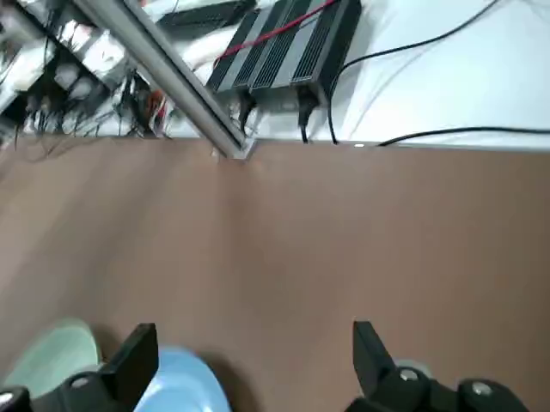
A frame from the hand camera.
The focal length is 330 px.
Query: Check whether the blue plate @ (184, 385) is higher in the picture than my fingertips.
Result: no
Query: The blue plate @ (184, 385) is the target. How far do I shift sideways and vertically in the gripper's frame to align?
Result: 8.8cm to the left and 15.4cm down
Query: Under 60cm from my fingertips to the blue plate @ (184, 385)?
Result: yes
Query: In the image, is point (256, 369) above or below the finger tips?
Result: below
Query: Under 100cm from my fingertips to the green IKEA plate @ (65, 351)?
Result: yes
